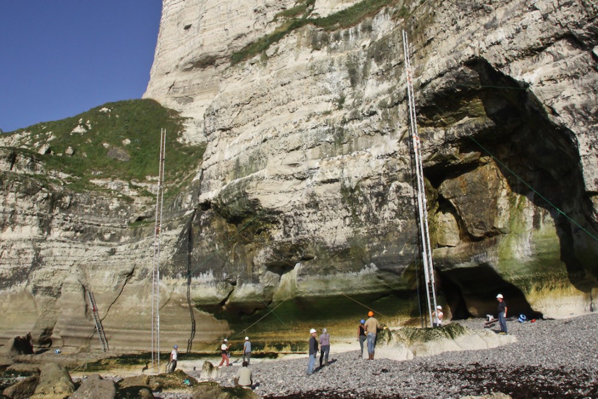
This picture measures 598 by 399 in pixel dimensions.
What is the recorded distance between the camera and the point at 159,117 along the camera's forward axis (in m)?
42.5

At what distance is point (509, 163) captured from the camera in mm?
15609

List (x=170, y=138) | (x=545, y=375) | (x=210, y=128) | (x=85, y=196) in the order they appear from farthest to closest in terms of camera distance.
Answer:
(x=170, y=138)
(x=85, y=196)
(x=210, y=128)
(x=545, y=375)

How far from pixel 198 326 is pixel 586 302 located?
1431 centimetres

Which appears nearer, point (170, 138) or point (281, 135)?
point (281, 135)

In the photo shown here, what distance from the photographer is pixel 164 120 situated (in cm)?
4212

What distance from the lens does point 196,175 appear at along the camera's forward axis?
95.8 ft

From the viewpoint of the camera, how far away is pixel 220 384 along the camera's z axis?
12742 millimetres

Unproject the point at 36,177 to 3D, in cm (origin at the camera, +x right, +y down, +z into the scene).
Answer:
(-1454, -124, 2877)

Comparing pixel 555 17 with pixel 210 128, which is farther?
pixel 210 128

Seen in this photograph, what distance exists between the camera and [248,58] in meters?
23.2

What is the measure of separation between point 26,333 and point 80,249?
4.76 meters

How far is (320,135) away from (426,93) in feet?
13.7

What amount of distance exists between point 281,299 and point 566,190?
9.80 metres

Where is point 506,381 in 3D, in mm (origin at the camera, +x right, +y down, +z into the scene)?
(3540, 3111, 8859)

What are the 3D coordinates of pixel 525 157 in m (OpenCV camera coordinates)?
(6.67, -1.22, 15.27)

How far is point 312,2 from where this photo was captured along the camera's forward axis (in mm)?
25250

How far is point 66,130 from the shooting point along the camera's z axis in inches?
1492

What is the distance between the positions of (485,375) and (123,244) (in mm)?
21299

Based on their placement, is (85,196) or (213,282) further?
(85,196)

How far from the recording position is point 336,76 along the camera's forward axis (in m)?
19.4

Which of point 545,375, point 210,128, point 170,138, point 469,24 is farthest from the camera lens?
point 170,138

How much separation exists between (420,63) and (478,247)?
6.15 metres
